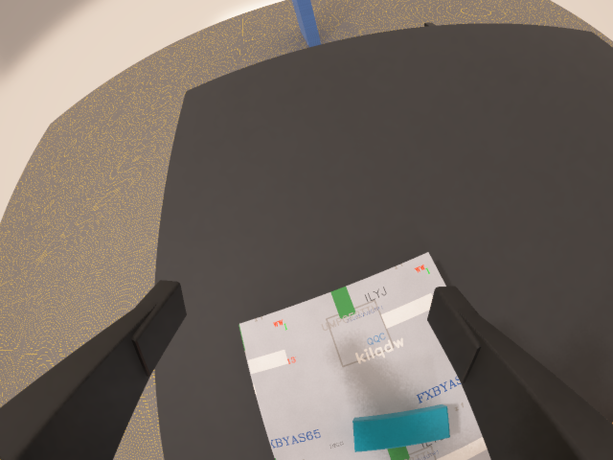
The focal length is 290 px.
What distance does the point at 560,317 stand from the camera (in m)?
0.139

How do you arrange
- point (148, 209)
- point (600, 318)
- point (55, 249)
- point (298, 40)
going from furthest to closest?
point (298, 40)
point (55, 249)
point (148, 209)
point (600, 318)

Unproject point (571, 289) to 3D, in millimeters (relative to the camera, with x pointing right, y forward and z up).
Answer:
(193, 144, -44)

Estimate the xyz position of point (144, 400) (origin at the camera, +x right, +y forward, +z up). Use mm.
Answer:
(-748, 1021, -783)

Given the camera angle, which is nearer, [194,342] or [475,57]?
[194,342]

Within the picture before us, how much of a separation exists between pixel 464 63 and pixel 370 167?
0.730 ft

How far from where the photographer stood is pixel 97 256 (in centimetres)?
152.6

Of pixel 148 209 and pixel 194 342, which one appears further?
pixel 148 209

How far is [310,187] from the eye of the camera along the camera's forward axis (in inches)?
9.39

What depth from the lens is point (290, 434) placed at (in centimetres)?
13.8

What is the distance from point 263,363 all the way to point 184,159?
240 millimetres

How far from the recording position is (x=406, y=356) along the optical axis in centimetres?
14.7

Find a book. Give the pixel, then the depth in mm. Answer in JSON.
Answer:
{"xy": [357, 369], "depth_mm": 150}

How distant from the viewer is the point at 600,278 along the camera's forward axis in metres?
0.139

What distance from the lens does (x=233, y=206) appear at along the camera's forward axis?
248 mm

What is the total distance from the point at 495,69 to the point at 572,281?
0.907ft

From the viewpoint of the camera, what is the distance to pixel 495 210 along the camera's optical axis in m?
0.190

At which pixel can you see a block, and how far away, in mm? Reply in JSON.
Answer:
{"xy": [400, 428], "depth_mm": 116}

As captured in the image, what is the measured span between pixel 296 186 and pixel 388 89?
15.9cm
